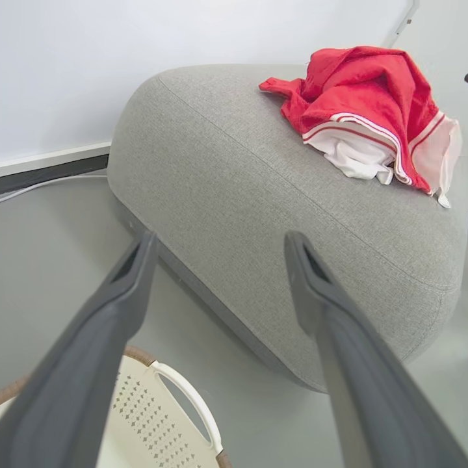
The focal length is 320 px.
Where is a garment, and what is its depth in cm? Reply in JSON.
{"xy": [361, 111], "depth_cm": 36.8}
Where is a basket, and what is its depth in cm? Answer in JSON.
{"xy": [153, 439], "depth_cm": 34.7}
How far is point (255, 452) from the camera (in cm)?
41.1
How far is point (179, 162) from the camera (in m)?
0.418
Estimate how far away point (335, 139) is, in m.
0.377
